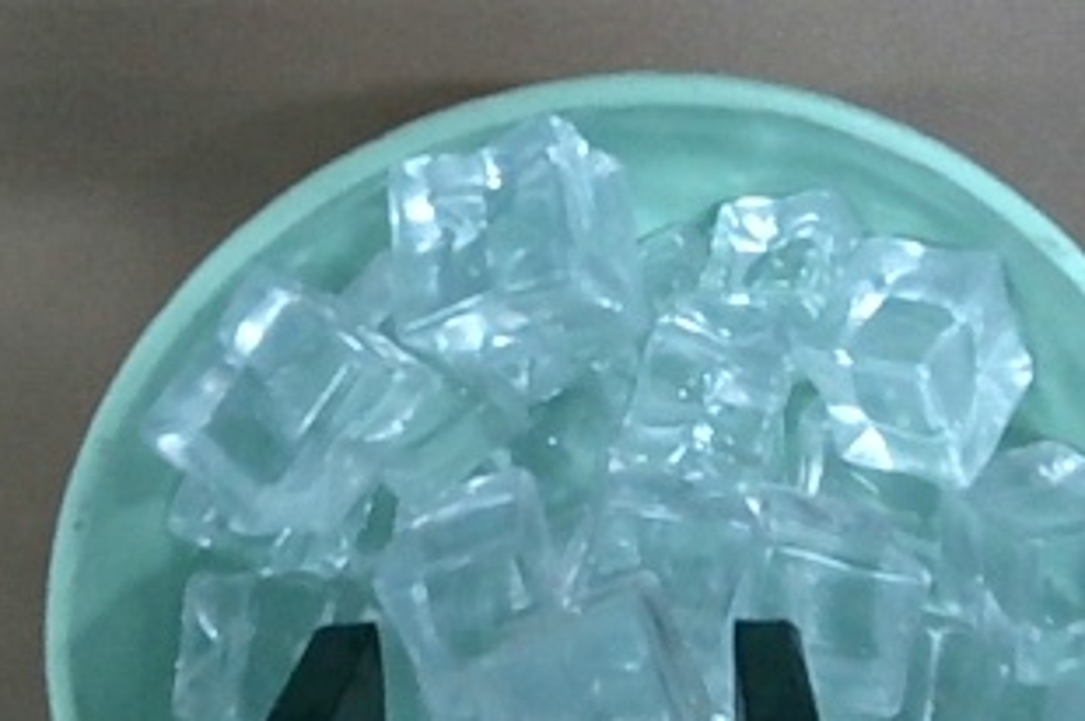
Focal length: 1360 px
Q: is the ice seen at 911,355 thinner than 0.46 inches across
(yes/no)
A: no
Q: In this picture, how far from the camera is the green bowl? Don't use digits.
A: seven inches
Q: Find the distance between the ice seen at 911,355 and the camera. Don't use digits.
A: seven inches
